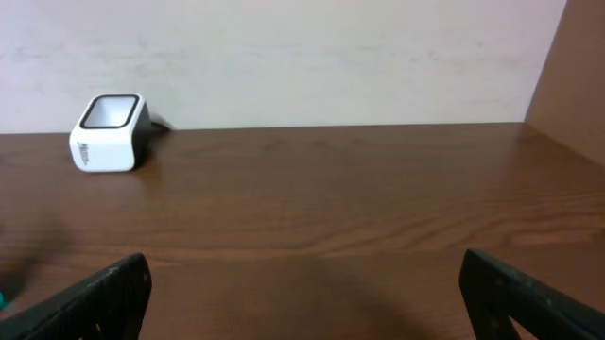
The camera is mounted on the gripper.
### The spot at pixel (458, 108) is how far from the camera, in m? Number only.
0.600

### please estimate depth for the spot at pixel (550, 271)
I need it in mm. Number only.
296

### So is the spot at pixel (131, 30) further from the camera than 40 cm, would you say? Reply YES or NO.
YES.

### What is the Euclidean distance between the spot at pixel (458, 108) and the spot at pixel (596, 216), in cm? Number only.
29.7

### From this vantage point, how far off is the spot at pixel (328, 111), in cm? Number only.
59.0

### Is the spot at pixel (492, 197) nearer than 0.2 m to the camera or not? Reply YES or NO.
NO.

